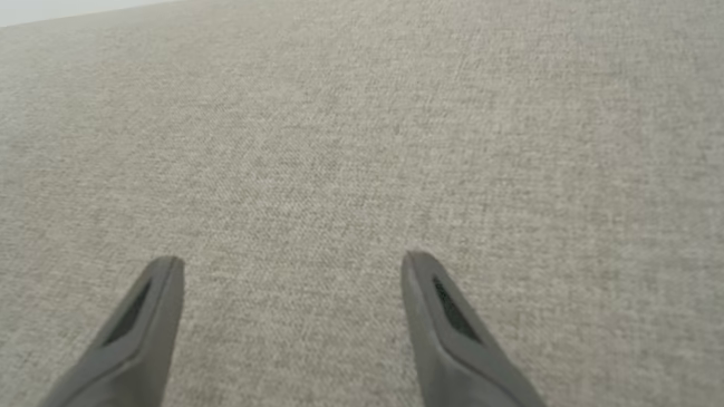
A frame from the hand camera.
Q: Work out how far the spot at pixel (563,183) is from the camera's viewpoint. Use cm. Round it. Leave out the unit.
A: 14
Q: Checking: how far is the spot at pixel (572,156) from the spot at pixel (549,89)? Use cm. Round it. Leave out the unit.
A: 4
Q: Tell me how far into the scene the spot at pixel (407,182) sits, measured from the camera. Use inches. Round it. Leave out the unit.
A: 6
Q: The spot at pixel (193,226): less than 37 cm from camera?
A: yes
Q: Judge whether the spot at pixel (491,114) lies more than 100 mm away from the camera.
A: yes
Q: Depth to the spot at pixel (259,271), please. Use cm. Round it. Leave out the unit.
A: 14
